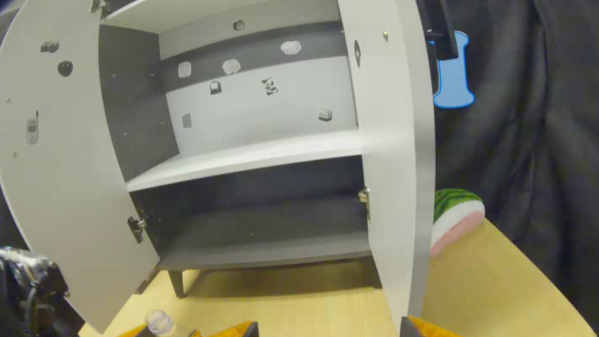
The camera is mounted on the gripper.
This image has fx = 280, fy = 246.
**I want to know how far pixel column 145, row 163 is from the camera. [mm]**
573

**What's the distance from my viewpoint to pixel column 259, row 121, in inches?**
27.6

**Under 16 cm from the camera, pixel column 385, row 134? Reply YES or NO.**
NO

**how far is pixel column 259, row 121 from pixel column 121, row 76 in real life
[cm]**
38.7

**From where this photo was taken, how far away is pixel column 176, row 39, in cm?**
65.3

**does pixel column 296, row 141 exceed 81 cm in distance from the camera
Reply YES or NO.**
NO

